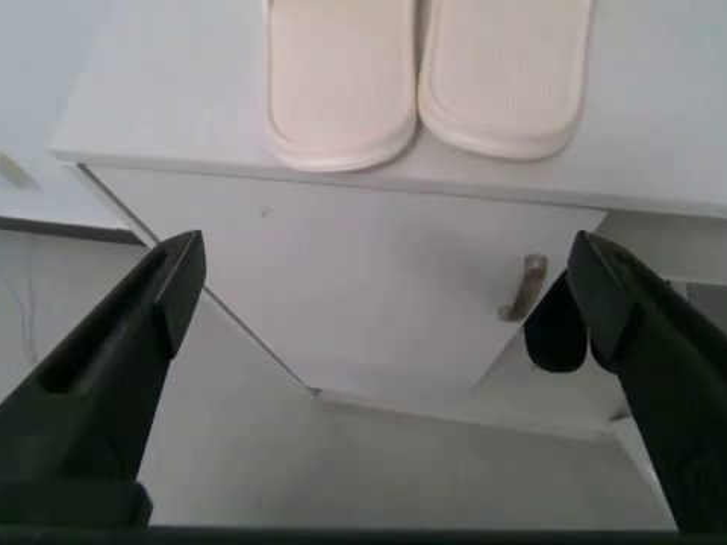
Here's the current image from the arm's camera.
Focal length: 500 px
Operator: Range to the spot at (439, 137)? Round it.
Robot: I'd say 22cm.
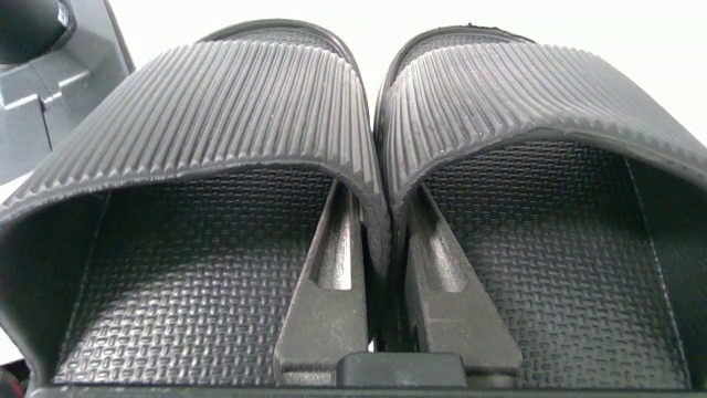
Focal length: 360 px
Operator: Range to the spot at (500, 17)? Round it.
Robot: I'd say 43cm.
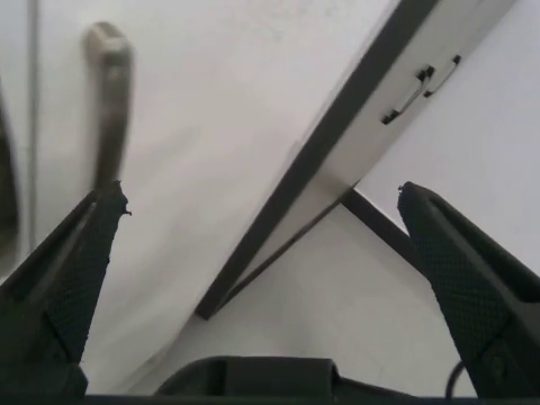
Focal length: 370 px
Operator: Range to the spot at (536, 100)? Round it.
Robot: I'd say 103cm.
